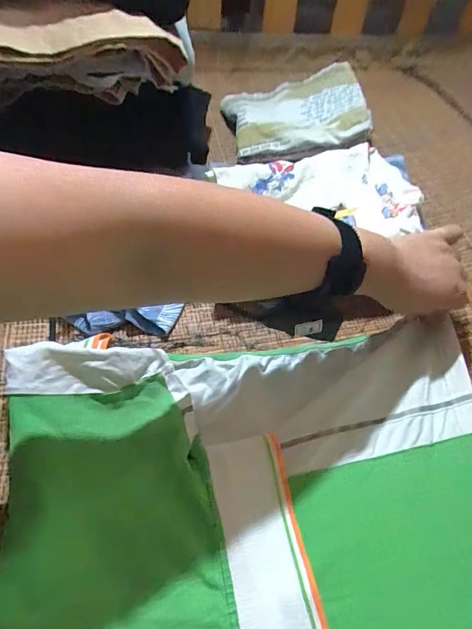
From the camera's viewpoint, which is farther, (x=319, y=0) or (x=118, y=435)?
(x=319, y=0)

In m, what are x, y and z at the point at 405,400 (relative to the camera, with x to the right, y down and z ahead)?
(0.155, 0.079, 0.354)

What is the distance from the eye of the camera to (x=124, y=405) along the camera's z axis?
0.331 m

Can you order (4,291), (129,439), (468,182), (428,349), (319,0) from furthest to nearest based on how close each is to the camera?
(319,0)
(468,182)
(428,349)
(129,439)
(4,291)

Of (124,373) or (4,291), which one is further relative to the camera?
(124,373)

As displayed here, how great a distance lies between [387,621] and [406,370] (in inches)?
7.77

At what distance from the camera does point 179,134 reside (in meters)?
0.511

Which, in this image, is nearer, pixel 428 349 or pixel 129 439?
pixel 129 439

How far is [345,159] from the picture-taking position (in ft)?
1.511

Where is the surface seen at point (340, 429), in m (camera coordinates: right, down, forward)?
(0.092, 0.100, 0.340)

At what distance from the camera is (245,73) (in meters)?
0.717

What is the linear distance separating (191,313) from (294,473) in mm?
187

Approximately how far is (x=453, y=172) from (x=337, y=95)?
0.207 meters

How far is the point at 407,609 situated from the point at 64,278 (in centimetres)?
31.7

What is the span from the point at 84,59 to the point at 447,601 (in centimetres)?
53.6

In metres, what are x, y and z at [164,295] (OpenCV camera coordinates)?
(-0.046, -0.012, 0.247)

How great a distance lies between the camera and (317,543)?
29.0 centimetres

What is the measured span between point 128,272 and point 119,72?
29.1 centimetres

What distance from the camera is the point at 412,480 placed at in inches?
12.53

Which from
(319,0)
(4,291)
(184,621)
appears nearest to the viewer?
(4,291)

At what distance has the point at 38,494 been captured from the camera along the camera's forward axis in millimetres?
280

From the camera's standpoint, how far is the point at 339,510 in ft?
1.004

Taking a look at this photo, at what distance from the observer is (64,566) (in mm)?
264
